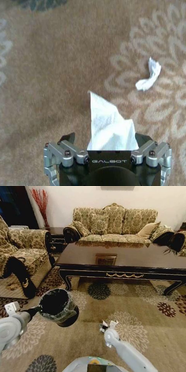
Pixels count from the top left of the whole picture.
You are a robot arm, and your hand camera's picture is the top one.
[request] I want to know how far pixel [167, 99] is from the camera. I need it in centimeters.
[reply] About 28.7 cm from the camera.
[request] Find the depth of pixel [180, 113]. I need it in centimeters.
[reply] Estimated at 27.2 cm.
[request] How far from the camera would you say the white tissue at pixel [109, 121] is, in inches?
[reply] It's roughly 11.0 in from the lens.
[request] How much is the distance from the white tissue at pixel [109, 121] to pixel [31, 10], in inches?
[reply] About 16.9 in apart.
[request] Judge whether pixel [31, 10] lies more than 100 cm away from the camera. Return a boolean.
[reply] False
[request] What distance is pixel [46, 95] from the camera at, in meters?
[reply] Somewhere near 0.348 m.
